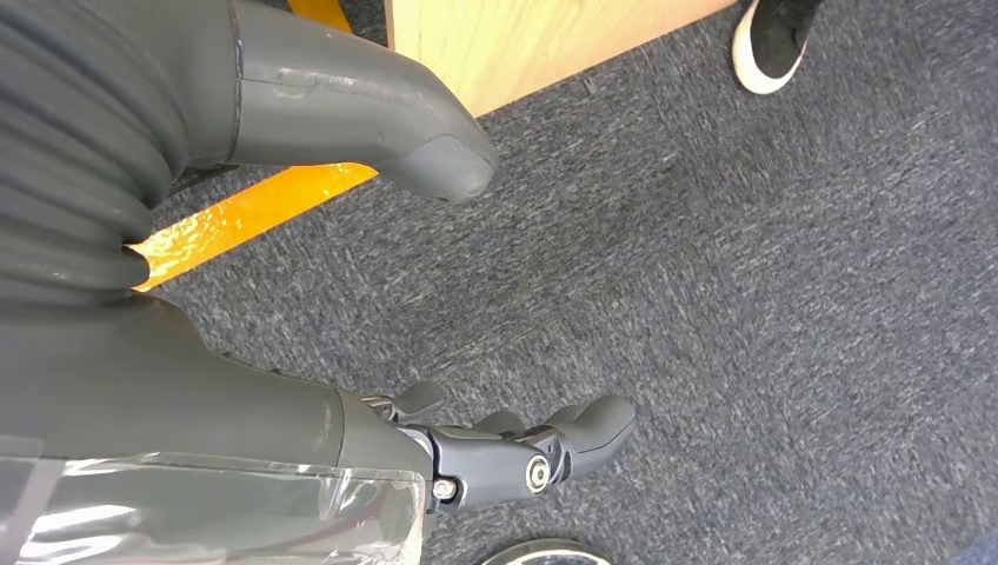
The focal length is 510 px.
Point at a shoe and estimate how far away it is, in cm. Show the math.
Location: (774, 26)
Endpoints: (736, 29), (803, 51)
Apparent size = sqrt((803 - 736)**2 + (51 - 29)**2) = 71 px
Real size ~ 10.8 cm
Depth = focal length * real size / apparent size = 510 * 10.8 / 71 = 77.6 cm
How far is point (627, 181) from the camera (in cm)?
78.5
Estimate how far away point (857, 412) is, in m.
0.869
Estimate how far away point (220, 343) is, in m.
0.704
